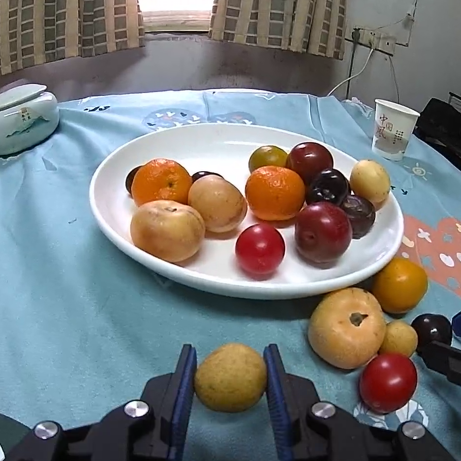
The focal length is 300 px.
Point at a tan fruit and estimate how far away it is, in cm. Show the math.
Position in the image: (169, 230)
Endpoints: (133, 214), (201, 243)
Apparent size = √((201 - 133)² + (243 - 214)²) = 74 px
Actual size ≈ 4.4 cm
Distance from the camera = focal length · actual size / apparent size = 300 · 4.4 / 74 = 17.8 cm
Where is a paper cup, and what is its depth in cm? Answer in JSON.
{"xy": [396, 121], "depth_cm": 34.6}
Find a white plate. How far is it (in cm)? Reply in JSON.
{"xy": [221, 148], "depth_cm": 31.2}
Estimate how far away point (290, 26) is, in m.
0.67
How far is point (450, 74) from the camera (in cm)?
88.2
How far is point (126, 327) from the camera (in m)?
0.16
